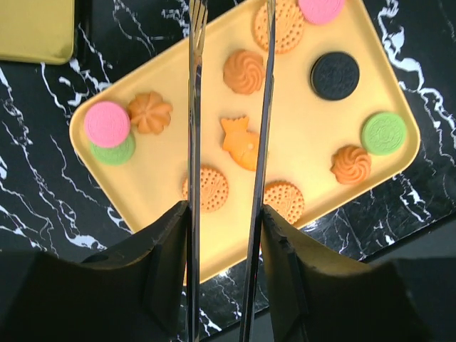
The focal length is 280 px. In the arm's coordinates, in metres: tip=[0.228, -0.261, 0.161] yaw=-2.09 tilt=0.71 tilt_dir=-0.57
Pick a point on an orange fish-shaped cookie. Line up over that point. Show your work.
Orange fish-shaped cookie: at (241, 142)
Going straight down, the gripper lands at: (221, 171)
Error right in the picture ~ 0.020 m
Error up in the picture ~ 0.030 m
Picture right, in the arm's axes = (cos(yaw), sin(yaw)) = (cos(-2.09), sin(-2.09)) = (-0.496, -0.868)
Picture up, in the arm's axes = (-sin(yaw), cos(yaw)) = (0.868, -0.496)
Move = error right * picture right + error up * picture up = 0.020 * (-0.496, -0.868) + 0.030 * (0.868, -0.496) = (0.016, -0.032) m
Goal = tip + move = (0.228, -0.261) + (0.016, -0.032) = (0.244, -0.293) m
Length of the move = sqrt(0.016**2 + (-0.032)**2) = 0.036 m
Already lined up (within 0.02 m)? 0.036 >= 0.02, so no
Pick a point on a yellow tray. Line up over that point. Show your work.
Yellow tray: at (311, 126)
Going straight down, the gripper lands at: (221, 171)
Error right in the picture ~ 0.092 m
Error up in the picture ~ 0.047 m
Picture right, in the arm's axes = (cos(yaw), sin(yaw)) = (cos(-2.09), sin(-2.09)) = (-0.496, -0.868)
Picture up, in the arm's axes = (-sin(yaw), cos(yaw)) = (0.868, -0.496)
Move = error right * picture right + error up * picture up = 0.092 * (-0.496, -0.868) + 0.047 * (0.868, -0.496) = (-0.005, -0.103) m
Goal = tip + move = (0.228, -0.261) + (-0.005, -0.103) = (0.223, -0.364) m
Length of the move = sqrt((-0.005)**2 + (-0.103)**2) = 0.103 m
Already lined up (within 0.02 m)? 0.103 >= 0.02, so no
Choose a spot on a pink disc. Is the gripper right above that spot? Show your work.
Pink disc: at (107, 121)
Going straight down, the gripper lands at: (221, 171)
Error right in the picture ~ -0.110 m
Error up in the picture ~ 0.049 m
Picture right, in the arm's axes = (cos(yaw), sin(yaw)) = (cos(-2.09), sin(-2.09)) = (-0.496, -0.868)
Picture up, in the arm's axes = (-sin(yaw), cos(yaw)) = (0.868, -0.496)
Move = error right * picture right + error up * picture up = -0.110 * (-0.496, -0.868) + 0.049 * (0.868, -0.496) = (0.097, 0.071) m
Goal = tip + move = (0.228, -0.261) + (0.097, 0.071) = (0.325, -0.190) m
Length of the move = sqrt(0.097**2 + 0.071**2) = 0.120 m
Lined up (within 0.02 m)? 0.120 >= 0.02, so no
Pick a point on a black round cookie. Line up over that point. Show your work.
Black round cookie: at (335, 75)
Going straight down, the gripper lands at: (221, 171)
Error right in the picture ~ 0.109 m
Error up in the picture ~ 0.096 m
Picture right, in the arm's axes = (cos(yaw), sin(yaw)) = (cos(-2.09), sin(-2.09)) = (-0.496, -0.868)
Picture up, in the arm's axes = (-sin(yaw), cos(yaw)) = (0.868, -0.496)
Move = error right * picture right + error up * picture up = 0.109 * (-0.496, -0.868) + 0.096 * (0.868, -0.496) = (0.029, -0.142) m
Goal = tip + move = (0.228, -0.261) + (0.029, -0.142) = (0.257, -0.403) m
Length of the move = sqrt(0.029**2 + (-0.142)**2) = 0.145 m
Already lined up (within 0.02 m)? 0.145 >= 0.02, so no
